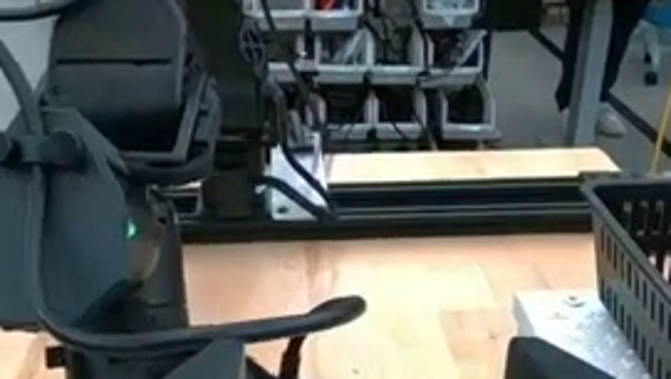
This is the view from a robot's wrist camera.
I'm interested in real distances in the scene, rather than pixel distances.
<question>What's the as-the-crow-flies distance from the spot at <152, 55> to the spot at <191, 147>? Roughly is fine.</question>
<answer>The distance is about 40 millimetres.</answer>
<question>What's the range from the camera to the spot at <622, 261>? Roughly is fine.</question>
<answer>Roughly 308 millimetres.</answer>
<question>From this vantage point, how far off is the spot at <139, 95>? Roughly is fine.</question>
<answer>317 millimetres from the camera.</answer>
